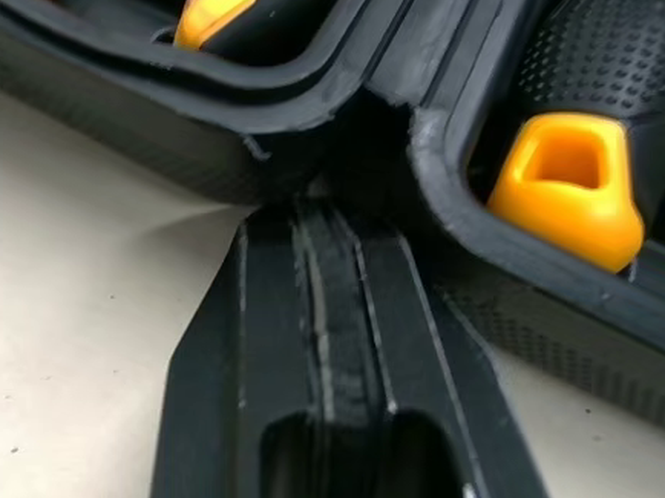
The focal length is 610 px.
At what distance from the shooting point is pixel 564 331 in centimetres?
7.3

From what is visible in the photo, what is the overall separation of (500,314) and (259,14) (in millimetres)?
51

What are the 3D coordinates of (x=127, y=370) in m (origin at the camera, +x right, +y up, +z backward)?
(-0.030, -0.018, -0.089)

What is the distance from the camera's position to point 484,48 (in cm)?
8.0

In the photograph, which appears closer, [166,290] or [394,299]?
[394,299]

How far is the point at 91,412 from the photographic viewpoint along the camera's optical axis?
86mm

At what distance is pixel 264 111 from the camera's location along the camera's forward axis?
2.67 inches

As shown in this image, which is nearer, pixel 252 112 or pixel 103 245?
pixel 252 112

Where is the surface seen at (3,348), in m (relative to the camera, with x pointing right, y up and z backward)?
(-0.049, -0.015, -0.087)

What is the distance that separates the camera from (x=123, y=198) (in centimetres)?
9.8

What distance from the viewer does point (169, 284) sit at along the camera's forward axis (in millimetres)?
94

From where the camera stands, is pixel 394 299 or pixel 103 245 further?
pixel 103 245

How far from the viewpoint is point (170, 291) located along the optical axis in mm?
94

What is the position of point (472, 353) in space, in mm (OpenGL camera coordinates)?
(14, -10, -62)

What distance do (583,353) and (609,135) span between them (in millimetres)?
29

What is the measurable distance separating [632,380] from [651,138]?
33 millimetres

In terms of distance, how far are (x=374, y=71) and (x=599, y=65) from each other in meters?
0.036

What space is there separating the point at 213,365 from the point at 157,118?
0.031 meters

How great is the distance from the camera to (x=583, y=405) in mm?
98

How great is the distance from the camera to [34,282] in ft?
0.299
